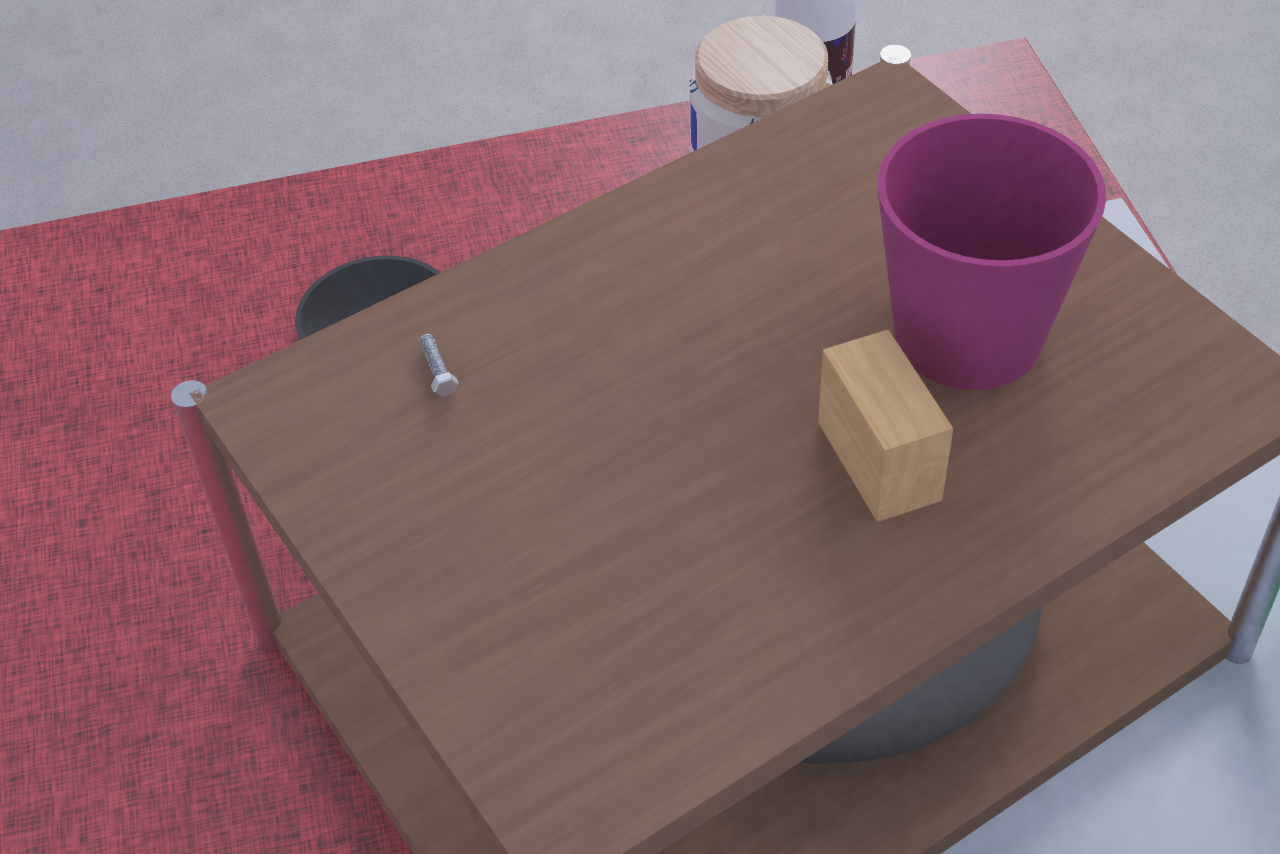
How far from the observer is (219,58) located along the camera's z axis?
7.767ft

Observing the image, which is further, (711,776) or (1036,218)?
(1036,218)

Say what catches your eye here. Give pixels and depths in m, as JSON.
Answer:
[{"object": "bolt", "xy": [438, 368], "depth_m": 0.725}, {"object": "cup", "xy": [984, 215], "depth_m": 0.728}]

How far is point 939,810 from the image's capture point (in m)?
0.779

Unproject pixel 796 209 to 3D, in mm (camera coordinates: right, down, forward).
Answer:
(69, -96, 789)

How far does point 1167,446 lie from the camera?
2.280ft

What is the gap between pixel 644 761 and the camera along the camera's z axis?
24.11 inches

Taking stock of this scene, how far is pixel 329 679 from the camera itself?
2.733ft

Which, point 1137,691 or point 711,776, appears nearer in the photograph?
point 711,776

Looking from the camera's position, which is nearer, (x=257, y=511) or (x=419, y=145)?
(x=257, y=511)

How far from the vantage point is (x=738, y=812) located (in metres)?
0.781

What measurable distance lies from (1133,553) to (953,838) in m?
0.178

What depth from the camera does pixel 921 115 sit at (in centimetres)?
82.8

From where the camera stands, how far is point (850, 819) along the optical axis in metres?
0.777

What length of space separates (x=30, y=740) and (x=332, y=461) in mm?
249

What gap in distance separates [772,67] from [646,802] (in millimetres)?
471

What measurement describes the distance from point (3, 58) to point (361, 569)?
6.387 ft

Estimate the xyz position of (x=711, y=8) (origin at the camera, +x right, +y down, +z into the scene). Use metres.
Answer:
(0.096, -0.563, 2.402)
